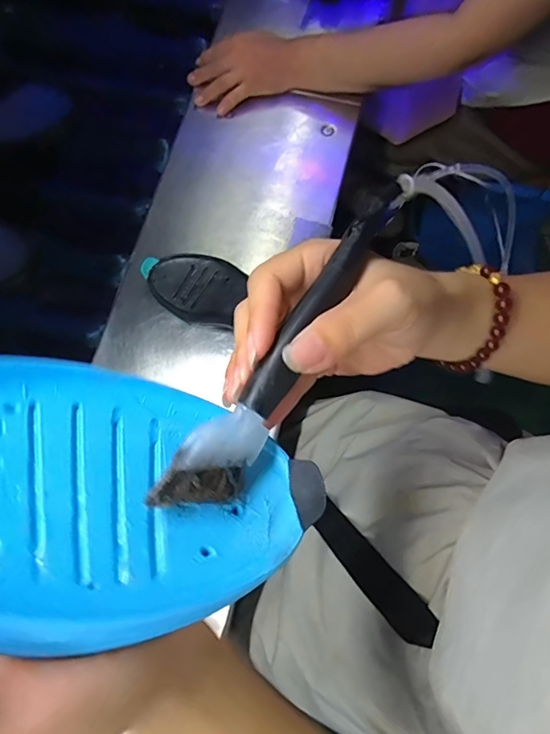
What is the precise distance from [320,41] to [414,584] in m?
0.64

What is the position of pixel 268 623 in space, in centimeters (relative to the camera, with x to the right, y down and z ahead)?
(-0.7, 29.2, 52.5)

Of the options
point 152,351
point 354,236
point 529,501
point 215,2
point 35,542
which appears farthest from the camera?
point 215,2

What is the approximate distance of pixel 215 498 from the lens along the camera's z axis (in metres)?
0.18

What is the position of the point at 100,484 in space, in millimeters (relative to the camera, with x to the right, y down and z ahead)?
(-68, 45, 179)

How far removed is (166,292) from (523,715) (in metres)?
0.49

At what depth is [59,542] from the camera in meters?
0.16

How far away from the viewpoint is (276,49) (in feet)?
2.01

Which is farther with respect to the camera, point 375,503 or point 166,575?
point 375,503

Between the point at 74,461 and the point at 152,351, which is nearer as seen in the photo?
the point at 74,461

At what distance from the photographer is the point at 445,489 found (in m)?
0.38

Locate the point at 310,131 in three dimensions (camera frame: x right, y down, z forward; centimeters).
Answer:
(5.0, -32.9, 64.4)

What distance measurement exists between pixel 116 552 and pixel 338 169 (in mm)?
589

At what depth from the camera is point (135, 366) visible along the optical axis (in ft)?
1.82

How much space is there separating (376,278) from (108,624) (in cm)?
16.8

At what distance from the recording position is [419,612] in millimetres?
345

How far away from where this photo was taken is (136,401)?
198 mm

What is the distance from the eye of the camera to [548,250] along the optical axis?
128.7 cm

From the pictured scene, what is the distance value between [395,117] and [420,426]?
1.896 feet

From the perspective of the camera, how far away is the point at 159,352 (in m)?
0.56

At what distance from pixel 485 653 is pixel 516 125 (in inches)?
31.47

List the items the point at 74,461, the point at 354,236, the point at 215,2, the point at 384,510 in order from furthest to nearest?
the point at 215,2 → the point at 384,510 → the point at 354,236 → the point at 74,461

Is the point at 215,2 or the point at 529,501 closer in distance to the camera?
the point at 529,501
